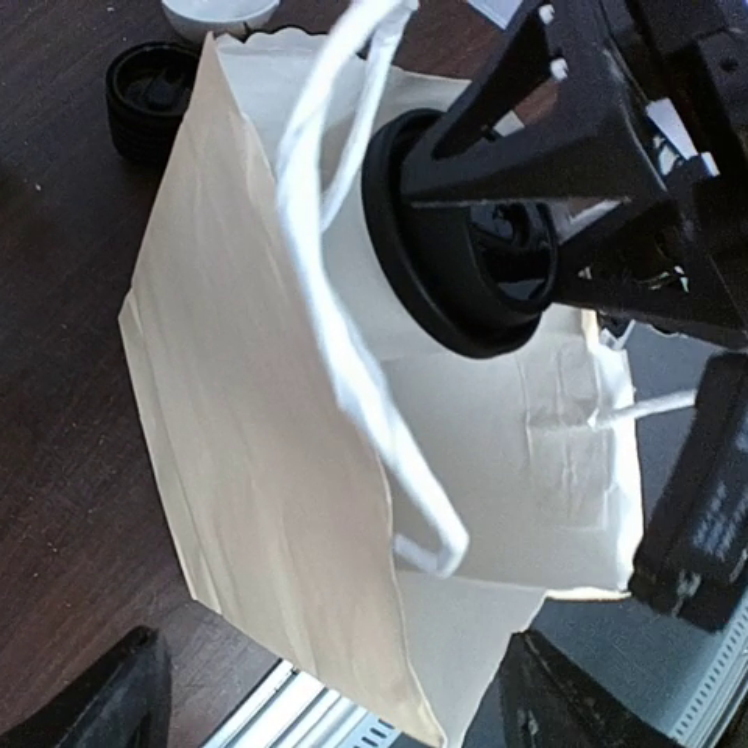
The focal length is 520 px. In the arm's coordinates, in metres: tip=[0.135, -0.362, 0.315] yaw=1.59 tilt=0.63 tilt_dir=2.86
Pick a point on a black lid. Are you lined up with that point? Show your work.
Black lid: at (474, 257)
Where the gripper would land, going straight down: (251, 527)
Error right in the image ≈ 0.043 m
Error up in the image ≈ 0.096 m
Image right, in the arm's axes = (cos(yaw), sin(yaw)) = (cos(1.59), sin(1.59)) = (-0.019, 1.000)
Image up, in the arm's axes = (-sin(yaw), cos(yaw)) = (-1.000, -0.019)
Move = error right × image right + error up × image up = 0.043 × (-0.019, 1.000) + 0.096 × (-1.000, -0.019) = (-0.097, 0.041) m
Target = tip + move = (0.135, -0.362) + (-0.097, 0.041) = (0.038, -0.321) m
Length of the move = √((-0.097)² + 0.041²) = 0.105 m
Lined up (within 0.02 m)? 0.105 ≥ 0.02, so no
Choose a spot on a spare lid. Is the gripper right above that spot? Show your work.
Spare lid: at (150, 97)
Where the gripper would land, going straight down: (251, 527)
Error right in the image ≈ -0.098 m
Error up in the image ≈ 0.314 m
Image right, in the arm's axes = (cos(yaw), sin(yaw)) = (cos(1.59), sin(1.59)) = (-0.019, 1.000)
Image up, in the arm's axes = (-sin(yaw), cos(yaw)) = (-1.000, -0.019)
Move = error right × image right + error up × image up = -0.098 × (-0.019, 1.000) + 0.314 × (-1.000, -0.019) = (-0.312, -0.104) m
Target = tip + move = (0.135, -0.362) + (-0.312, -0.104) = (-0.177, -0.466) m
Length of the move = √((-0.312)² + (-0.104)²) = 0.329 m
Lined up (within 0.02 m)? 0.329 ≥ 0.02, so no
